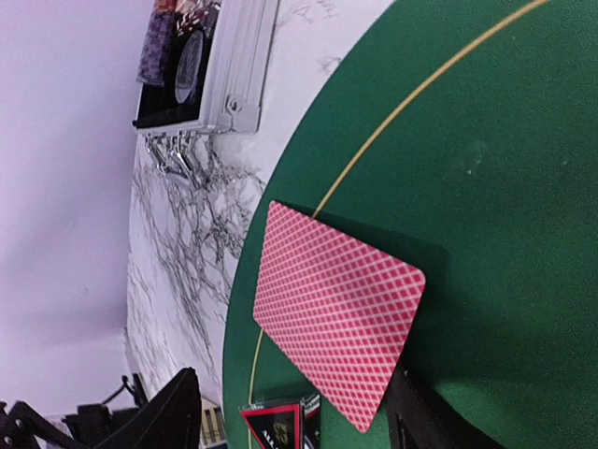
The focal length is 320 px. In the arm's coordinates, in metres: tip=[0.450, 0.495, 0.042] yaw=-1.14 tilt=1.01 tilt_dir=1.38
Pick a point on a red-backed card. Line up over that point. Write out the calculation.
Red-backed card: at (337, 301)
Spot straight below the gripper: (345, 367)
Error right in the picture ~ -0.004 m
Error up in the picture ~ 0.024 m
Picture right, in the arm's axes = (cos(yaw), sin(yaw)) = (cos(-1.14), sin(-1.14)) = (0.418, -0.909)
Picture up, in the arm's axes = (-sin(yaw), cos(yaw)) = (0.909, 0.418)
Move = error right * picture right + error up * picture up = -0.004 * (0.418, -0.909) + 0.024 * (0.909, 0.418) = (0.020, 0.014) m
Goal = tip + move = (0.450, 0.495) + (0.020, 0.014) = (0.470, 0.509) m
Length of the move = sqrt(0.020**2 + 0.014**2) = 0.024 m
Lined up already (within 0.02 m)? 0.024 >= 0.02, so no
